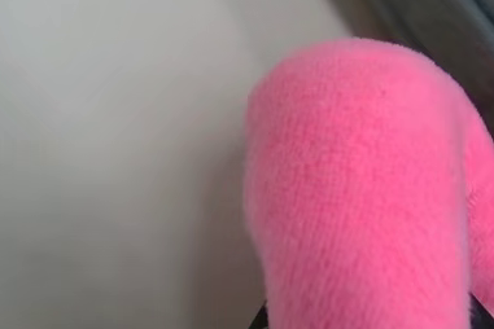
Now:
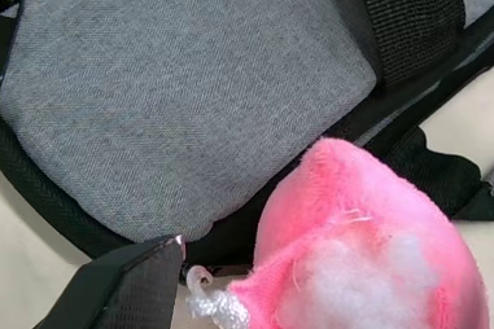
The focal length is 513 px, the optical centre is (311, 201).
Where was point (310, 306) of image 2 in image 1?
moved
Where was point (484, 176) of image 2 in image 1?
out of view
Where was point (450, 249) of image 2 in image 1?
moved
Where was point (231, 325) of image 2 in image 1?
moved
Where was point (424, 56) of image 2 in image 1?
out of view
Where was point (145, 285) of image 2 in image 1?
on the gripper
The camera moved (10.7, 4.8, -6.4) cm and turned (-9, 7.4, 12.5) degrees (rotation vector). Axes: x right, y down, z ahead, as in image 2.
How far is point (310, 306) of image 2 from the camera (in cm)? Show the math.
Same point in image 1: it moved, so can't triangulate
Estimated depth: about 10.1 cm
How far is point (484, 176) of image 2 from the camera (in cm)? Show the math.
Same point in image 1: out of view, so can't triangulate
Estimated depth: about 21.7 cm
